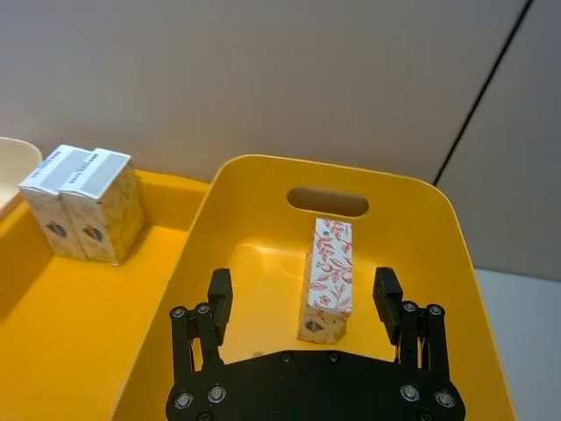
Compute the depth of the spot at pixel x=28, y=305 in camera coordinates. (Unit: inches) Its depth is about 12.4 inches.
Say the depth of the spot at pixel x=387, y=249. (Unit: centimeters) Looks like 36.5 centimeters.
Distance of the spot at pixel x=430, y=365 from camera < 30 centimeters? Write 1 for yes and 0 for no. 1
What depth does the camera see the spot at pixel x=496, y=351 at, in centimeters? 20.0 centimeters, roughly.
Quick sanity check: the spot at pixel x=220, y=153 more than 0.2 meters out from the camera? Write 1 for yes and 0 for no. 1
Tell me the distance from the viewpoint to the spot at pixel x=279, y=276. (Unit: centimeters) It's roughly 36.3 centimeters from the lens.
